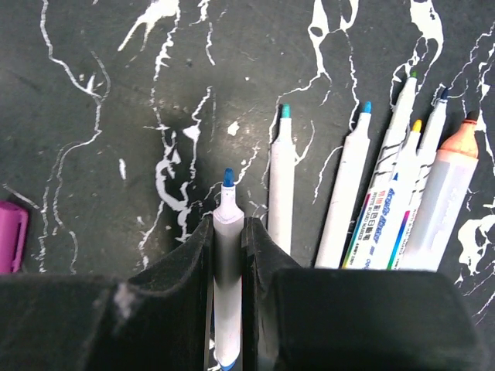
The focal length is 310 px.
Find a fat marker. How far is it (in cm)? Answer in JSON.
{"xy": [448, 202], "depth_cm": 17.3}
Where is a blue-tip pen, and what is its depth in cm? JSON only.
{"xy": [227, 202], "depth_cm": 13.1}
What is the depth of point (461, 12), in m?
0.167
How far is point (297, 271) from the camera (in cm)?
3.5
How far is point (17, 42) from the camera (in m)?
0.134
